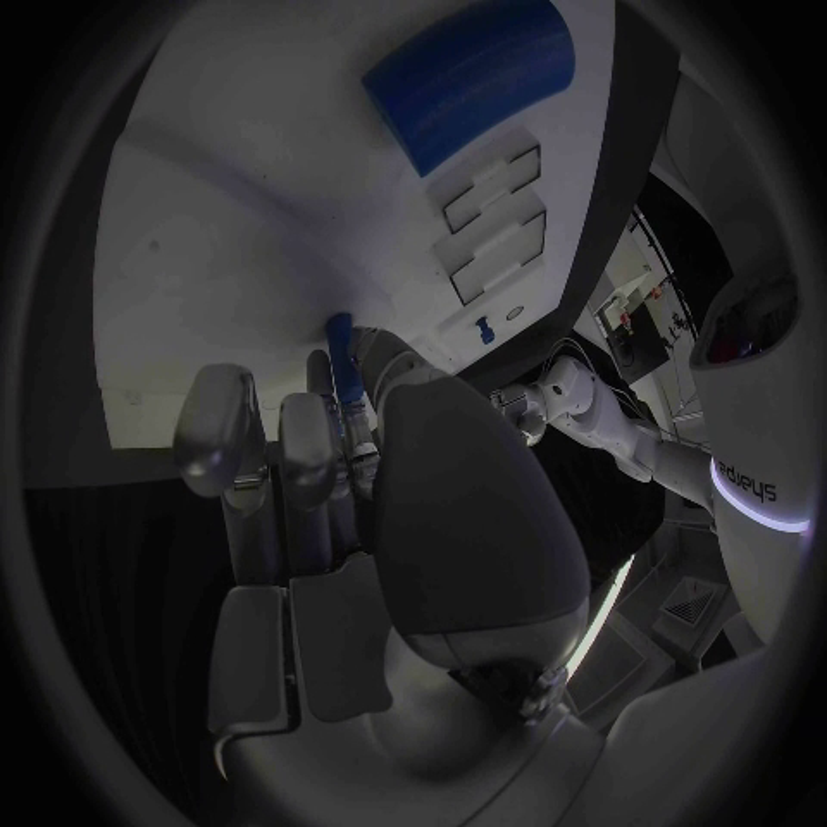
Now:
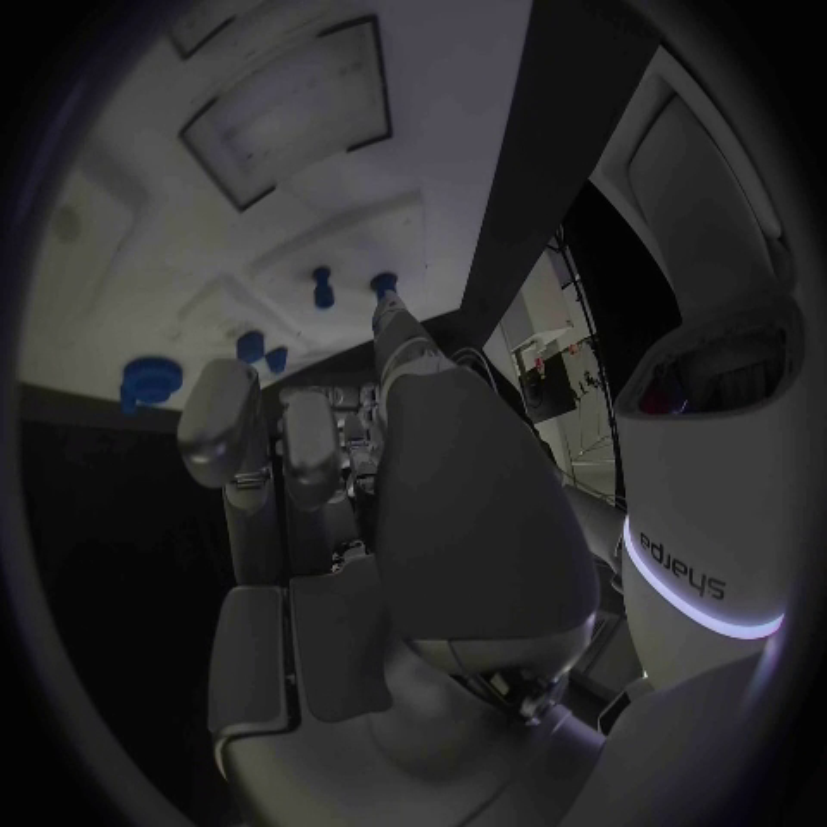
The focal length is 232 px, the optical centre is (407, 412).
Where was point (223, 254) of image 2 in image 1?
[423, 323]
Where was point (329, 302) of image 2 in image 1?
[492, 339]
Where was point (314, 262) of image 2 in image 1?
[479, 315]
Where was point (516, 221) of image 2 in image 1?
[595, 243]
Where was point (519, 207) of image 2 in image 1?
[596, 235]
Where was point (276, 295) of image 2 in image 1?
[448, 339]
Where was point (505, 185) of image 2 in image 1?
[588, 230]
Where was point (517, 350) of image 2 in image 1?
[600, 311]
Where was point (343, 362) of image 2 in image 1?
[471, 370]
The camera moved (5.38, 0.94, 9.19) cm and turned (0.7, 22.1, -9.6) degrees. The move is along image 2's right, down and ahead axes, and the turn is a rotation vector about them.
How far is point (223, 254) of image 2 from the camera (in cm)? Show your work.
In image 1: (423, 323)
Lens distortion: too large to triangulate
Estimated depth ≈ 9.4 cm
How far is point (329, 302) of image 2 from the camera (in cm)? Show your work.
In image 1: (492, 339)
Lens distortion: too large to triangulate
Estimated depth ≈ 13.6 cm
